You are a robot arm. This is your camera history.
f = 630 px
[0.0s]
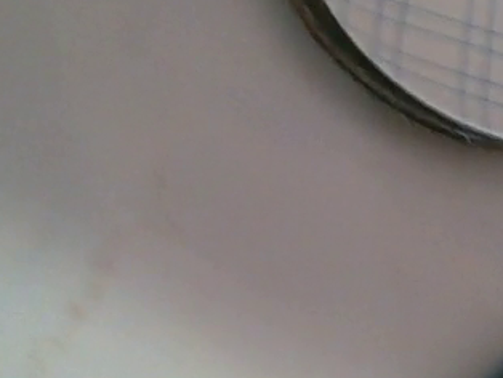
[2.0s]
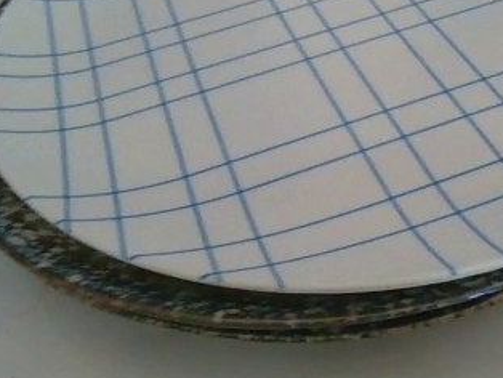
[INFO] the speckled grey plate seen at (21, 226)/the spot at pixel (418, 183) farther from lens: speckled grey plate seen at (21, 226)
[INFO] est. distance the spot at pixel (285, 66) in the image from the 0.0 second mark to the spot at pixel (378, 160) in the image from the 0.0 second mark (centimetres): 7
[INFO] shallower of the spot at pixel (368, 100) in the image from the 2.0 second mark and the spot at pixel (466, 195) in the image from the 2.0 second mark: spot at pixel (466, 195) in the image from the 2.0 second mark
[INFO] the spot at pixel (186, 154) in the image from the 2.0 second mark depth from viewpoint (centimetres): 19
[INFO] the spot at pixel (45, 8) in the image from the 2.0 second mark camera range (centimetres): 25
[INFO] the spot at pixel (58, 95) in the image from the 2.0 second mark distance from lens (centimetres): 21
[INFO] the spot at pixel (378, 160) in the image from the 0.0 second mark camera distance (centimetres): 33
